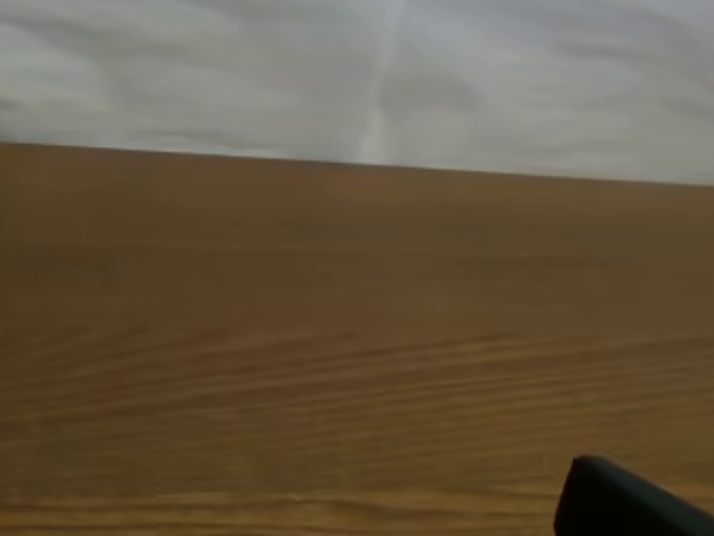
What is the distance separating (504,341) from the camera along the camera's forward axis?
47.0 cm

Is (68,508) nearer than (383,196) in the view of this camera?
Yes

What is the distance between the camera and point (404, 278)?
0.51 metres

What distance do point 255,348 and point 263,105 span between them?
29.6 centimetres

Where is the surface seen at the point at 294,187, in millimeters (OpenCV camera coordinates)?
(-54, -68, 598)

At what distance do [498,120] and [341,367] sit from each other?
1.273 ft

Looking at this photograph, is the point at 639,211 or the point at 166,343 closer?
the point at 166,343

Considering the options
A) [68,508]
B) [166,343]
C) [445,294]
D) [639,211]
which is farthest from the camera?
[639,211]

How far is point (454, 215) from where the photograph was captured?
617mm

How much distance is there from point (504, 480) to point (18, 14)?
0.48 metres

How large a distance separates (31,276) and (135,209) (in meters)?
0.12

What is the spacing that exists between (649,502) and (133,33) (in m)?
0.56

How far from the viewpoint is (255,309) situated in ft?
1.43

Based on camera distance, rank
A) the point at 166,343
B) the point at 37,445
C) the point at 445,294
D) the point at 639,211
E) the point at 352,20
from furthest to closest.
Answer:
the point at 639,211 > the point at 352,20 > the point at 445,294 > the point at 166,343 > the point at 37,445

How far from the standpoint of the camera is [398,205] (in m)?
0.61

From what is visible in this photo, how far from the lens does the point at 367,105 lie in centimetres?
65.7

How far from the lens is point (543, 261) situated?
0.58 m

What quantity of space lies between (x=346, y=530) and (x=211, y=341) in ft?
0.44

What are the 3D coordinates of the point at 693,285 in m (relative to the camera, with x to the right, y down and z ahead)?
(0.250, 0.012, 0.600)

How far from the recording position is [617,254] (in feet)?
2.03

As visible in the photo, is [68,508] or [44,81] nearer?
[68,508]

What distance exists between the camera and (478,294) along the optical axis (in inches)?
20.27

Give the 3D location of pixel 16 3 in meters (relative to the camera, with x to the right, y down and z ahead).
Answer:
(-0.269, -0.212, 0.512)
